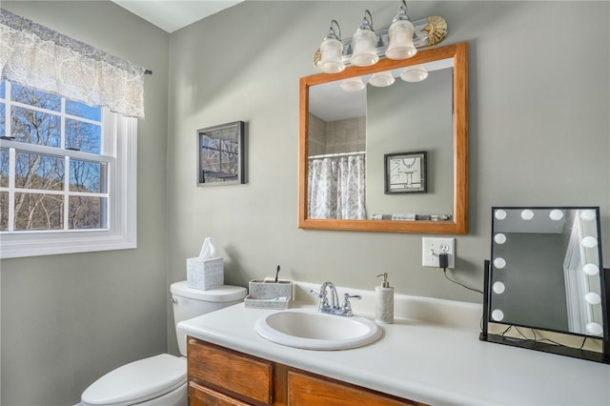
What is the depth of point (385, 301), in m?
1.272
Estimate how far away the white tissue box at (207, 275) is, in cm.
177.9
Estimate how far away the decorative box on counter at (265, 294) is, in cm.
154.7
